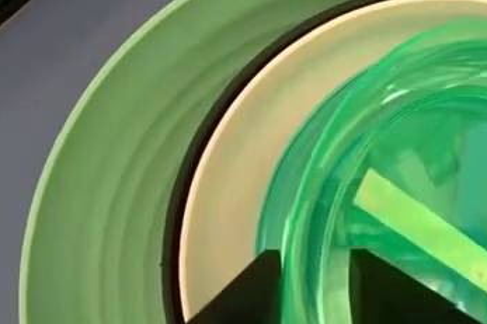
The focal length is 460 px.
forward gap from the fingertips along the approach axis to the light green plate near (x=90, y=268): 5.2 cm
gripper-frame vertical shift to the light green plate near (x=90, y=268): 3.0 cm down
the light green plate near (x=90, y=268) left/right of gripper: Left
